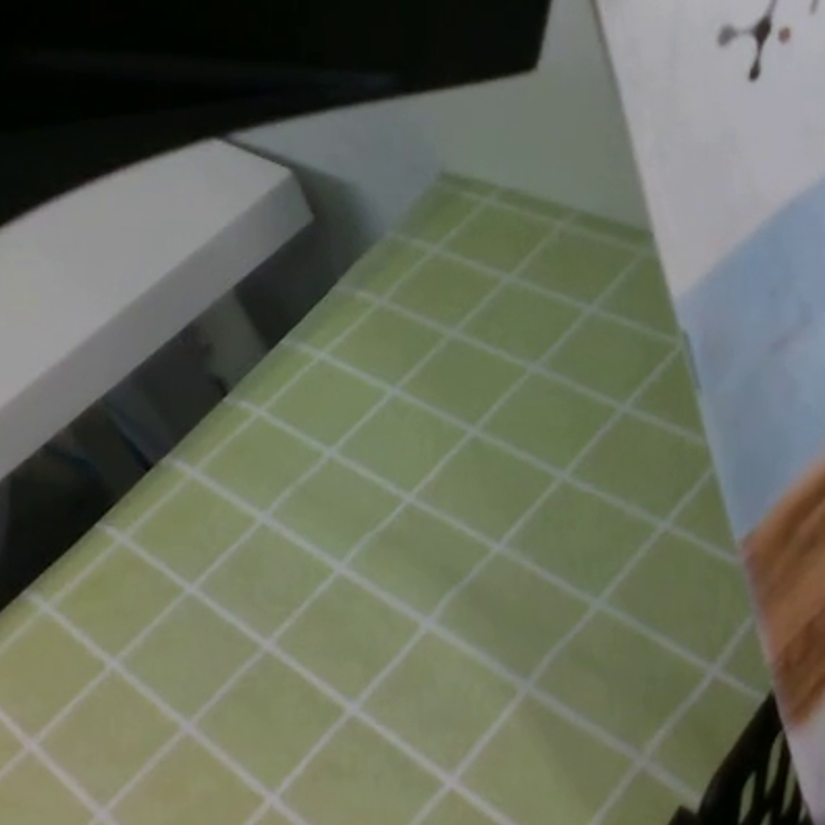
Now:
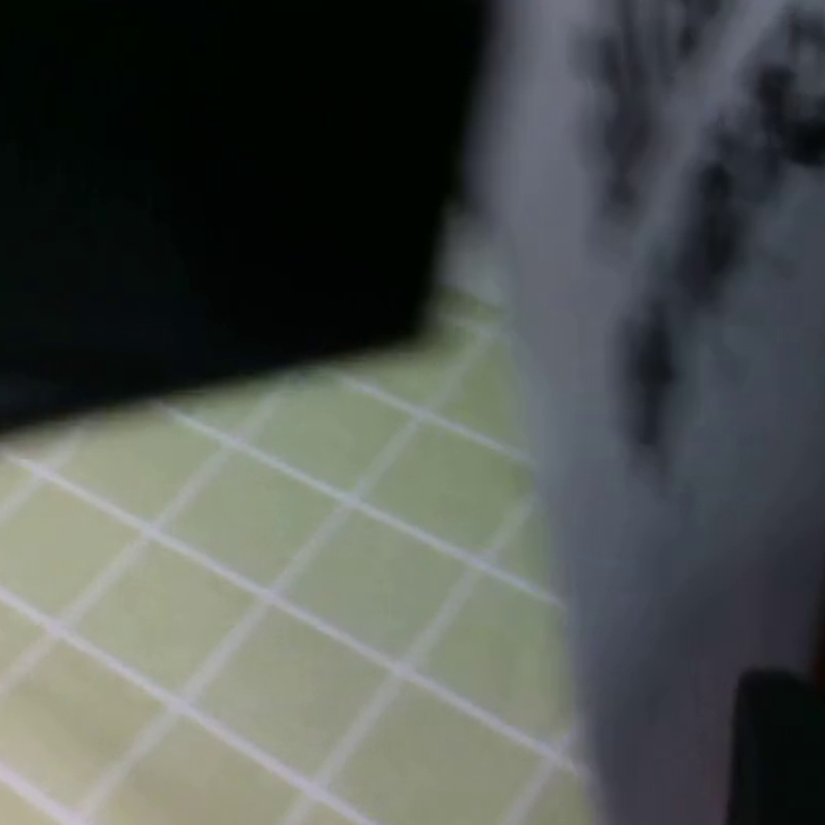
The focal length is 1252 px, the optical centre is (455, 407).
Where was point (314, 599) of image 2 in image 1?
[597, 477]
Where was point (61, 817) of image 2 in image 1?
[418, 619]
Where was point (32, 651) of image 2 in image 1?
[391, 512]
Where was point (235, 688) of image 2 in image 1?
[540, 537]
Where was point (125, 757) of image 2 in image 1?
[462, 582]
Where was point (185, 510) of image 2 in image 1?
[498, 415]
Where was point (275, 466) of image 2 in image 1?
[565, 383]
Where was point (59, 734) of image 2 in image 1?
[414, 566]
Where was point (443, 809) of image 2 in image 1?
[698, 619]
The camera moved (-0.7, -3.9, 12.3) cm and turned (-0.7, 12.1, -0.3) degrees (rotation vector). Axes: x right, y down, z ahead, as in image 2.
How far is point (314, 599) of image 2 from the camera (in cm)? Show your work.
Match in image 1: (597, 477)
Lens distortion: small
Corrected for the turn = (597, 477) rotated by (0.7, -12.1, 0.3) degrees = (331, 462)
Shift in y = 462 − 599 = -137 px
Pixels from centre = 462 − 407 = 55 px
Depth = (focal length × move down − pixels from centre × move ahead) ÷ shift = (1252 × (-3.9) − 55 × 12.3) ÷ (-137) = (-4882.8 − 676.5) ÷ (-137) = -5559.3 ÷ (-137) = 40.6 cm
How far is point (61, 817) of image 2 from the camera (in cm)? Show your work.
Match in image 1: (418, 619)
Lens distortion: small
Corrected for the turn = (418, 619) rotated by (0.7, -12.1, 0.3) degrees = (147, 608)
Shift in y = 608 − 817 = -209 px
Pixels from centre = 608 − 407 = 201 px
Depth = (focal length × move down − pixels from centre × move ahead) ÷ shift = (1252 × (-3.9) − 201 × 12.3) ÷ (-209) = (-4882.8 − 2472.3) ÷ (-209) = -7355.1 ÷ (-209) = 35.2 cm
